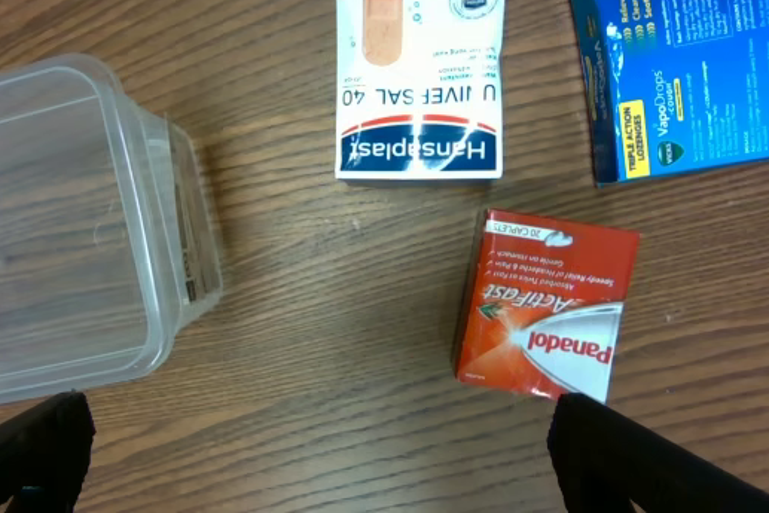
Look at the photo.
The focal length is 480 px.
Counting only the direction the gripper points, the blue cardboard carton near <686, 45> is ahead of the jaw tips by 0.160 m.
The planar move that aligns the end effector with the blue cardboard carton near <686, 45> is 0.165 m to the right and 0.063 m up.
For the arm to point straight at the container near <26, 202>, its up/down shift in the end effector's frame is 0.034 m down.
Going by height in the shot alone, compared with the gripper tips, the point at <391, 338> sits higher.
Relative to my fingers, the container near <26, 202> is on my left.
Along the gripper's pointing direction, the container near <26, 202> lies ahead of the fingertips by 0.219 m.
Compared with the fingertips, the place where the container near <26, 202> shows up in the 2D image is higher.
